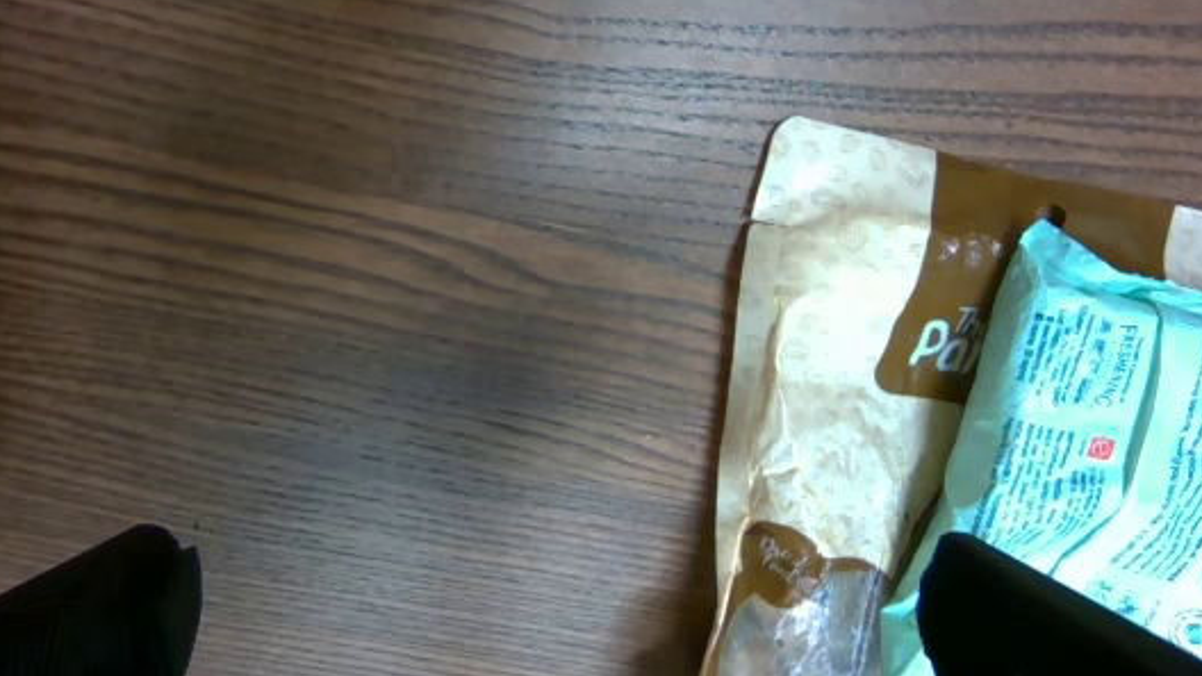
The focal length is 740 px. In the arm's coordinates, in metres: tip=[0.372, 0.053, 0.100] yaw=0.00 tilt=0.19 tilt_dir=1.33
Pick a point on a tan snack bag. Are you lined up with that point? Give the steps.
Tan snack bag: at (888, 226)
Going straight down, the gripper lands at: (518, 328)
Error right in the image: about 0.094 m
Error up in the image: about 0.029 m
Image right, in the arm's axes = (cos(yaw), sin(yaw)) = (cos(0.00), sin(0.00)) = (1.000, 0.000)
Image up, in the arm's axes = (-sin(yaw), cos(yaw)) = (0.000, 1.000)
Move = error right * image right + error up * image up = 0.094 * (1.000, 0.000) + 0.029 * (0.000, 1.000) = (0.094, 0.029) m
Goal = tip + move = (0.372, 0.053) + (0.094, 0.029) = (0.466, 0.082) m
Length of the move = sqrt(0.094^2 + 0.029^2) = 0.098 m
Lined up (within 0.02 m)? 0.098 >= 0.02, so no
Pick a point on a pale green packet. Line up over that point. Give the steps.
Pale green packet: at (1107, 465)
Going straight down, the gripper lands at: (518, 328)
Error right in the image: about 0.140 m
Error up in the image: about -0.023 m
Image right, in the arm's axes = (cos(yaw), sin(yaw)) = (cos(0.00), sin(0.00)) = (1.000, 0.000)
Image up, in the arm's axes = (-sin(yaw), cos(yaw)) = (0.000, 1.000)
Move = error right * image right + error up * image up = 0.140 * (1.000, 0.000) + (-0.023) * (0.000, 1.000) = (0.140, -0.023) m
Goal = tip + move = (0.372, 0.053) + (0.140, -0.023) = (0.512, 0.030) m
Length of the move = sqrt(0.140^2 + (-0.023)^2) = 0.142 m
Lined up before moving (within 0.02 m)? 0.142 >= 0.02, so no
